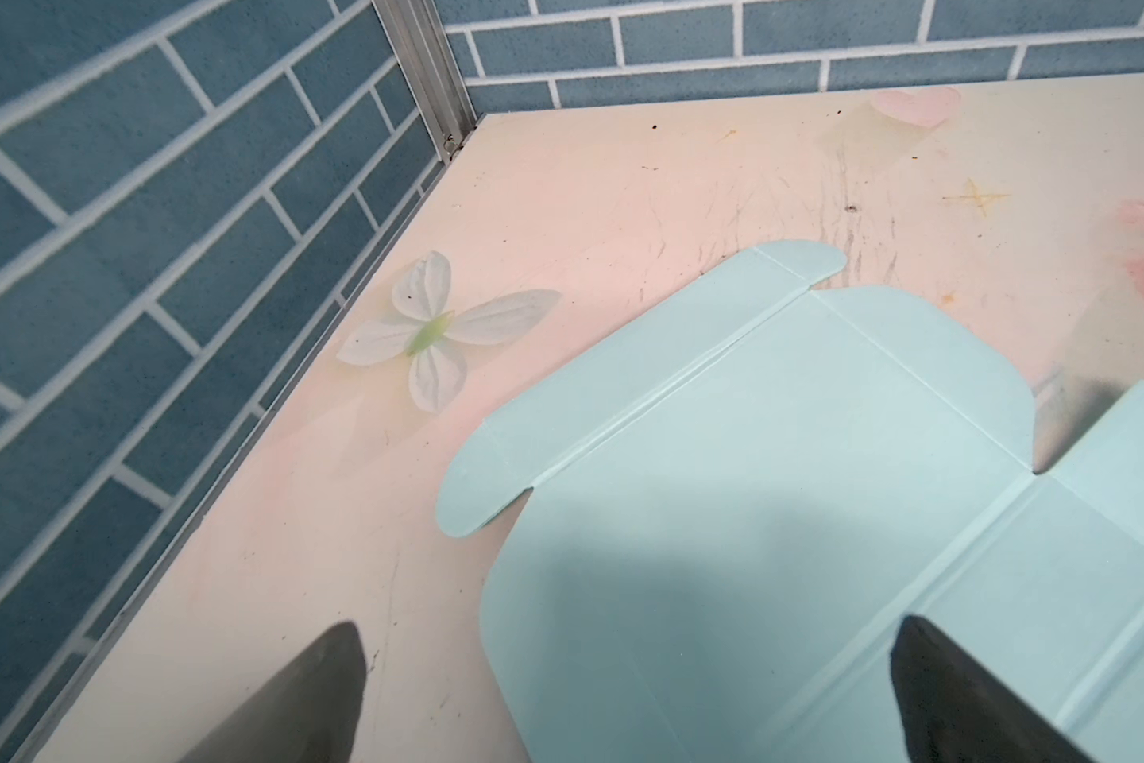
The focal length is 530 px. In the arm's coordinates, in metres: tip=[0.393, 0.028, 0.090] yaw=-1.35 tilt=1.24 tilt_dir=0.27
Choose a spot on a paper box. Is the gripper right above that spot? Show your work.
Paper box: pixel (774, 460)
Where the gripper would land: (661, 742)
Gap right in the image ≈ 0.048 m
Gap up in the image ≈ 0.081 m
Image right, in the arm's axes = (cos(yaw), sin(yaw)) = (cos(-1.35), sin(-1.35)) = (0.219, -0.976)
Image up, in the arm's axes = (-sin(yaw), cos(yaw)) = (0.976, 0.219)
Move = gap right × image right + gap up × image up = 0.048 × (0.219, -0.976) + 0.081 × (0.976, 0.219) = (0.090, -0.029) m
Target = tip + move = (0.393, 0.028) + (0.090, -0.029) = (0.483, -0.001) m
Distance to move = √(0.090² + (-0.029)²) = 0.095 m
Lined up (within 0.02 m)? 0.095 ≥ 0.02, so no
